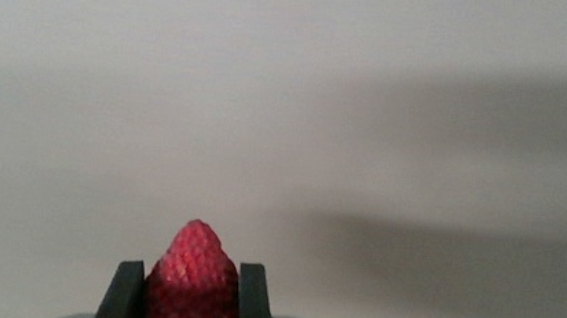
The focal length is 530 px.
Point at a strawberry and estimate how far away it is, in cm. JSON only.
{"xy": [193, 281], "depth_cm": 14.5}
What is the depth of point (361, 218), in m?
0.241
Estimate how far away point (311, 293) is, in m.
0.254
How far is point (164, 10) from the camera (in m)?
0.254
